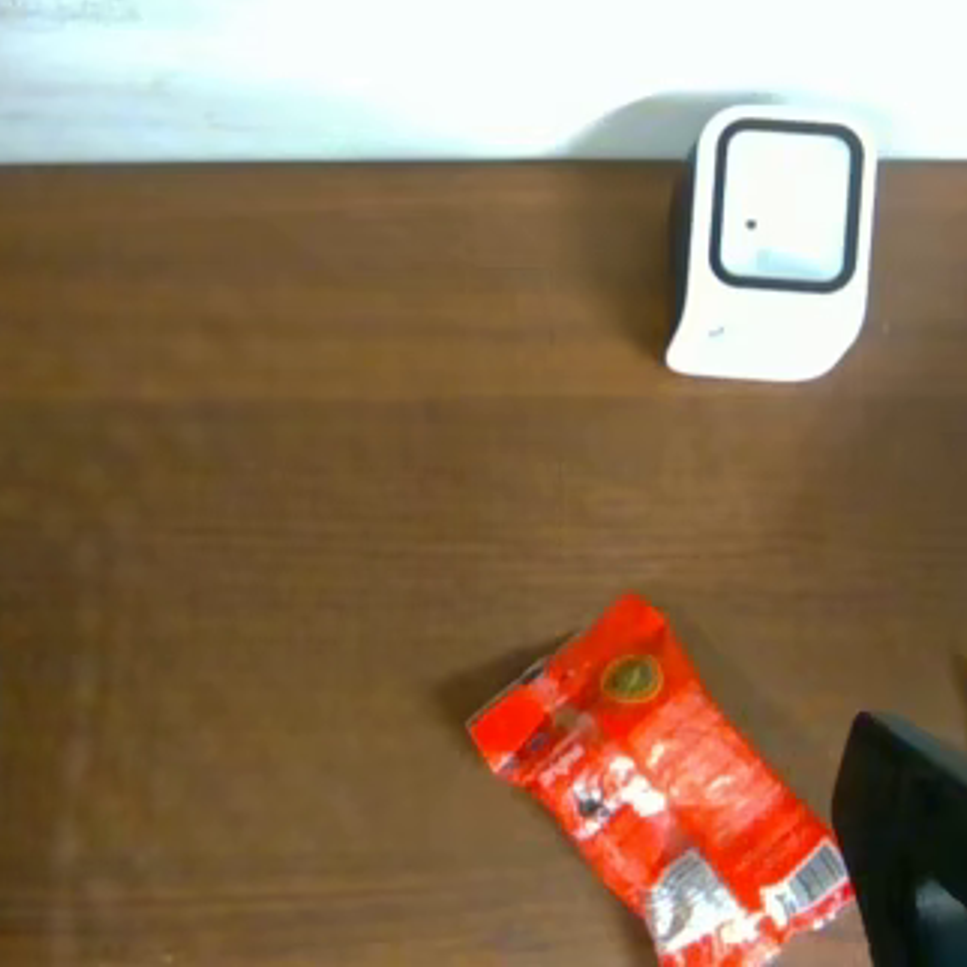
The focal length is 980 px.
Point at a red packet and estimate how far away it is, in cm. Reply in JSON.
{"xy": [608, 737], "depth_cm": 45.3}
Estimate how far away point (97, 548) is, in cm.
52.0
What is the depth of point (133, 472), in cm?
53.4
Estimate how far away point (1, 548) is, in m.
0.52
